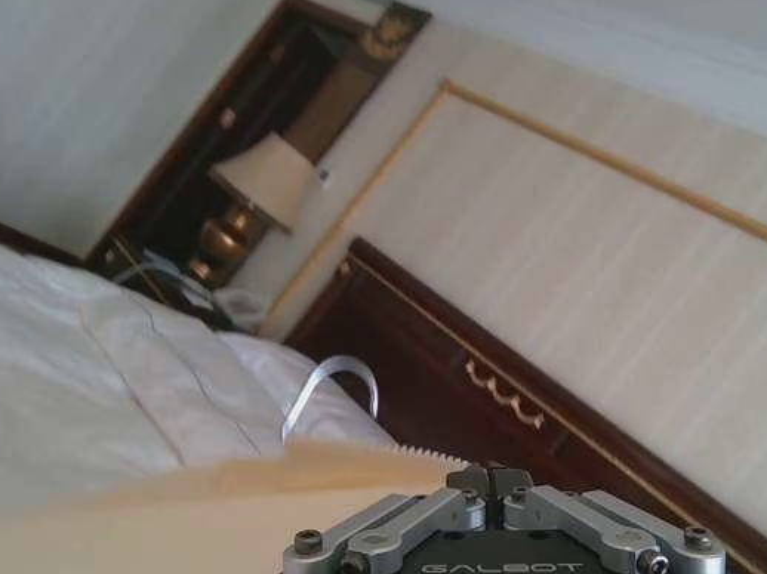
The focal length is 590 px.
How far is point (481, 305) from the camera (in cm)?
220.1
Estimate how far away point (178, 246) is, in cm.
351.8
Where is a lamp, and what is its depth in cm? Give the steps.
Pixel: (267, 179)
Opposite edges: (200, 239), (304, 157)
Size in the image = √((304 − 200)² + (239 − 157)²) = 132 px
Physical size ≈ 59.7 cm
Distance from the camera = focal length × physical size ÷ size in the image = 590 × 59.7 ÷ 132 = 266.8 cm
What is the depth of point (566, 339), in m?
2.018
